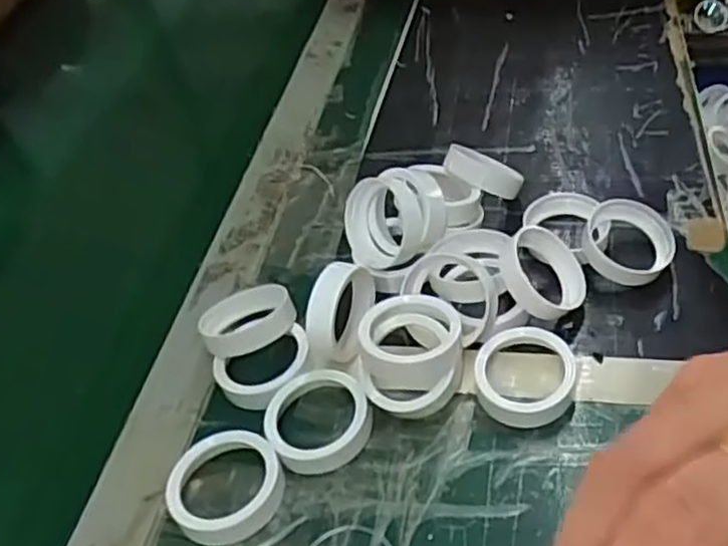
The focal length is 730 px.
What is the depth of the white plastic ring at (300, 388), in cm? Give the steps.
Opposite edges: (263, 424), (372, 424)
True span ≈ 5.7 cm
Apparent span = 372 − 263 = 109 px
Distance = focal length × true span / apparent span = 730 × 5.7 / 109 = 38.2 cm
